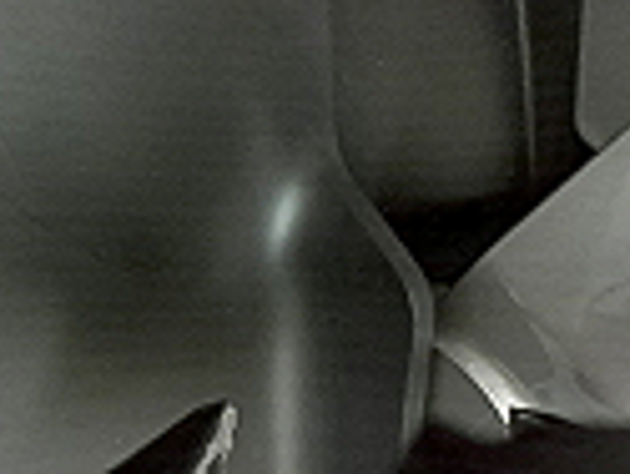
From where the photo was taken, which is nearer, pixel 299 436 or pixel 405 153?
pixel 299 436

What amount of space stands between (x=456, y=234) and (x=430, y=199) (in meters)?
0.034

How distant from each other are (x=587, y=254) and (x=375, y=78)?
0.133 metres

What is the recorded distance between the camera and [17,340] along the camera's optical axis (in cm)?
12.0

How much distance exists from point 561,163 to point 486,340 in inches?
7.67

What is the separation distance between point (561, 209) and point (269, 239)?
9.7 centimetres

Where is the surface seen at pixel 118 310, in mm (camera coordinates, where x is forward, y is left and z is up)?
(138, 62, -23)

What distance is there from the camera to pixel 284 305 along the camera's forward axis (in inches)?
6.84

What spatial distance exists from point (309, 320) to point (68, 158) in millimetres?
101

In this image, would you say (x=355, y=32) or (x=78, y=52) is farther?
(x=355, y=32)

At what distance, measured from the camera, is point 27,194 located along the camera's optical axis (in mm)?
120

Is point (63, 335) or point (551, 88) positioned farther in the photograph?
point (551, 88)

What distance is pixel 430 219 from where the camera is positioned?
0.271 m

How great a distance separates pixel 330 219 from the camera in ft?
0.558

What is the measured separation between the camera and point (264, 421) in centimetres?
17.8

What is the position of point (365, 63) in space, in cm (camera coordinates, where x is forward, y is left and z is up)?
(22.6, -2.4, 8.5)

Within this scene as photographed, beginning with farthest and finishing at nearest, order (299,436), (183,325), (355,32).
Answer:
(355,32) > (299,436) > (183,325)

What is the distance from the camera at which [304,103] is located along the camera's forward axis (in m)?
0.174

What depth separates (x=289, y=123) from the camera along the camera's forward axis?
0.559 feet

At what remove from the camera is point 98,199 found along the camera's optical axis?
0.131 meters

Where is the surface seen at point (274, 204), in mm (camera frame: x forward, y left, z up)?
(169, 15, 12)

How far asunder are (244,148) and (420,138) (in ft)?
0.421

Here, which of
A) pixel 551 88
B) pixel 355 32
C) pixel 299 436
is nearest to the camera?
pixel 299 436
